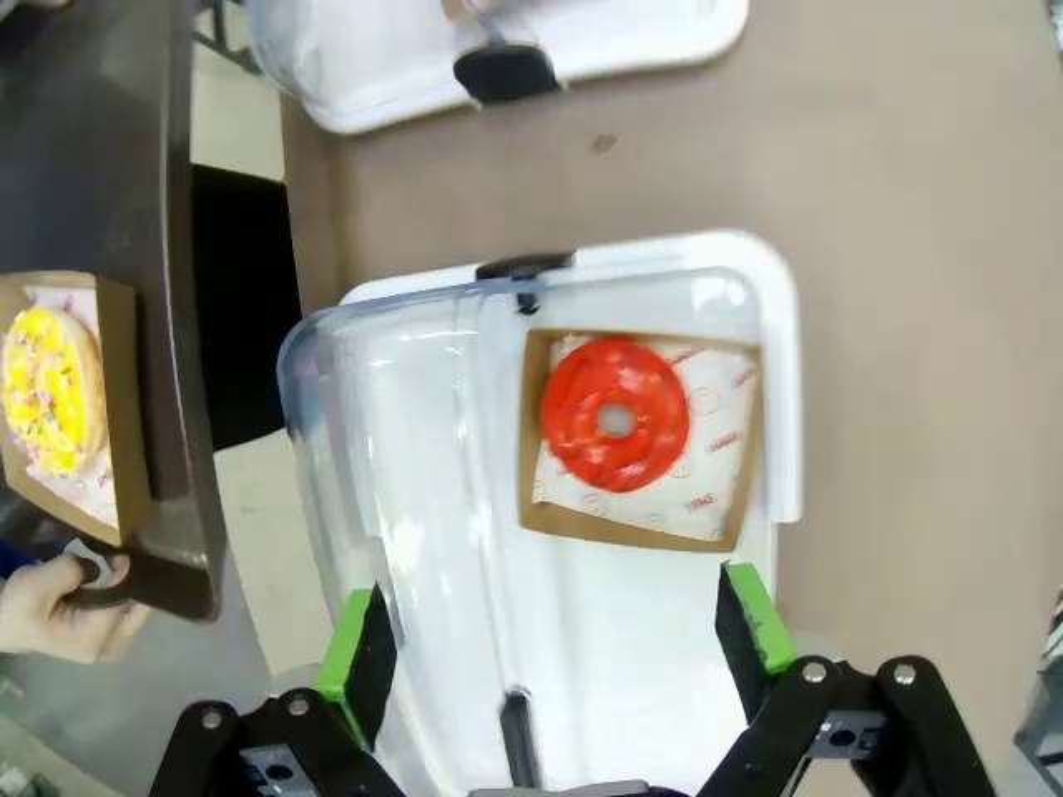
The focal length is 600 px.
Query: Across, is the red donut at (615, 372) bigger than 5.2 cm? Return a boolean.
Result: True
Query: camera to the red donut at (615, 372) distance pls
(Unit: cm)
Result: 34.7 cm
